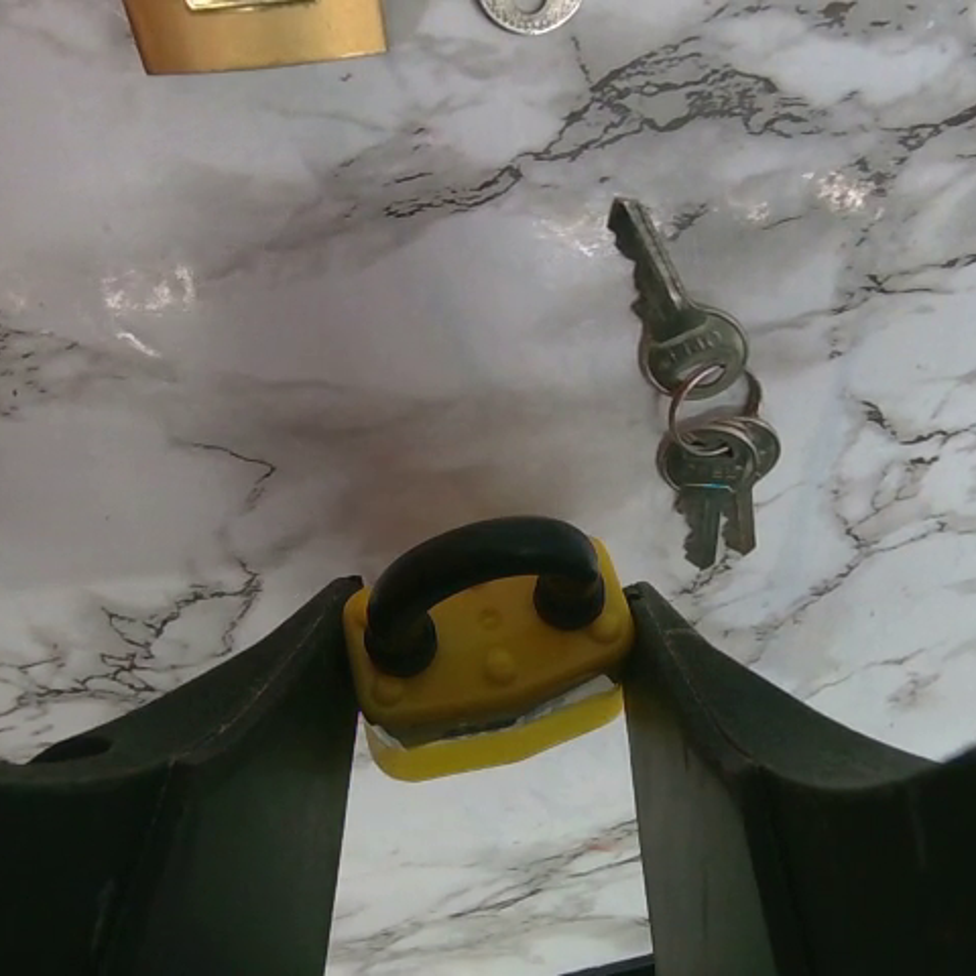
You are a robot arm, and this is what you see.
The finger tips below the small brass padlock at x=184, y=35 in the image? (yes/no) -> Yes.
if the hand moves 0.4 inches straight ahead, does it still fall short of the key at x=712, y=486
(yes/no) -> Yes.
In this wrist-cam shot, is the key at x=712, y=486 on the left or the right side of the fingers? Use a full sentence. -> To bring the tool in line with the key at x=712, y=486, nudge it right.
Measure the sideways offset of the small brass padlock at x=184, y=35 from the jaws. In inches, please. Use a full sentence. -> The lateral shift required before the jaws line up with the small brass padlock at x=184, y=35 is 1.4 inches left.
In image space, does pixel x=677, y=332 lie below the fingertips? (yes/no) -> No.
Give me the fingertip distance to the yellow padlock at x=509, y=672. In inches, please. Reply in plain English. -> Straight-line range from the fingertips to the yellow padlock at x=509, y=672: 1.1 inches.
